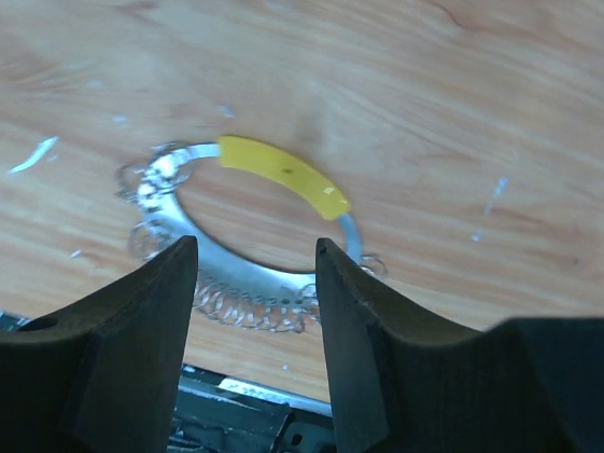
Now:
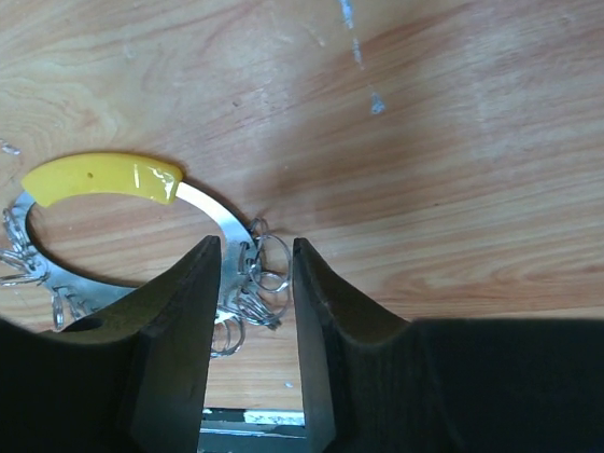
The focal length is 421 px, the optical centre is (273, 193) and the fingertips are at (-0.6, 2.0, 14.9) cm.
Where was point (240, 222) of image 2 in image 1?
[360, 254]
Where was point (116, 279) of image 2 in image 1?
[223, 243]
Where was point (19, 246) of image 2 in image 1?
[156, 175]
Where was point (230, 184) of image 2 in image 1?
[370, 229]
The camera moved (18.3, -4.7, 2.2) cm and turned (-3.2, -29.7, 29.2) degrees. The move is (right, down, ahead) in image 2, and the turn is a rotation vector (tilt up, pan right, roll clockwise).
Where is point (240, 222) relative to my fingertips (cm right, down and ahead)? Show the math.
Same point in image 1: (360, 254)
Lens distortion: small
Without the rotation = (360, 254) rotated by (3.2, 29.7, -29.2) degrees = (653, 113)
Parallax in x = 653 − 240 = 413 px
Pixels from centre = 653 − 273 = 380 px
Depth = (focal length × move right − pixels from centre × move ahead) / parallax = (421 × 18.3 − 380 × 2.2) / 413 = (7704.3 − 836) / 413 = 6868.3 / 413 = 16.6 cm
Right of the camera = (x − centre x) × depth / focal length = (240 − 273) × 16.6 / 421 = -1.3 cm
Down from the camera = (y − centre y) × depth / focal length = (222 − 193) × 16.6 / 421 = 1.1 cm
From the fingertips = (right, down, depth) − fingertips = (-1.3, 1.1, 16.6) − (-0.6, 2.0, 14.9) = (-0.7, -0.9, 1.7) cm
Would closing now pinch that exact spot? no
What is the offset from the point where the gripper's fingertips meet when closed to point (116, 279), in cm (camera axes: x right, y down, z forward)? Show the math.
Same point in image 1: (223, 243)
Lens distortion: small
Without the rotation = (223, 243) rotated by (3.2, 29.7, -29.2) degrees = (469, 184)
Parallax in x = 469 − 116 = 353 px
Pixels from centre = 469 − 273 = 196 px
Depth = (focal length × move right − pixels from centre × move ahead) / parallax = (421 × 18.3 − 196 × 2.2) / 353 = (7704.3 − 431.2) / 353 = 7273.1 / 353 = 20.6 cm
Right of the camera = (x − centre x) × depth / focal length = (116 − 273) × 20.6 / 421 = -7.7 cm
Down from the camera = (y − centre y) × depth / focal length = (279 − 193) × 20.6 / 421 = 4.2 cm
From the fingertips = (right, down, depth) − fingertips = (-7.7, 4.2, 20.6) − (-0.6, 2.0, 14.9) = (-7.1, 2.2, 5.7) cm
Would closing now pinch that exact spot? no
